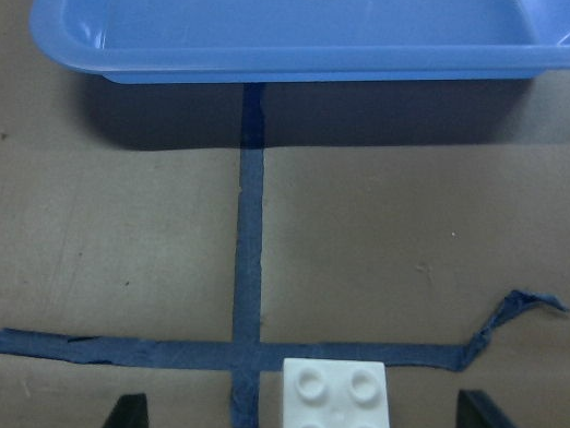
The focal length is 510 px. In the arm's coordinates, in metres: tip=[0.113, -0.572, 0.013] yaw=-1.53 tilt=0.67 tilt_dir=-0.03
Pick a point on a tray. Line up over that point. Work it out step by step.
Tray: pixel (125, 20)
Spot straight below the gripper: (299, 404)
Error right in the image ≈ -0.079 m
Error up in the image ≈ 0.193 m
Image right, in the arm's axes = (cos(yaw), sin(yaw)) = (cos(-1.53), sin(-1.53)) = (0.041, -0.999)
Image up, in the arm's axes = (-sin(yaw), cos(yaw)) = (0.999, 0.041)
Move = error right · image right + error up · image up = -0.079 · (0.041, -0.999) + 0.193 · (0.999, 0.041) = (0.190, 0.087) m
Target = tip + move = (0.113, -0.572) + (0.190, 0.087) = (0.303, -0.485) m
Distance to move = √(0.190² + 0.087²) = 0.209 m
Lined up to begin with (within 0.02 m)? 0.209 ≥ 0.02, so no
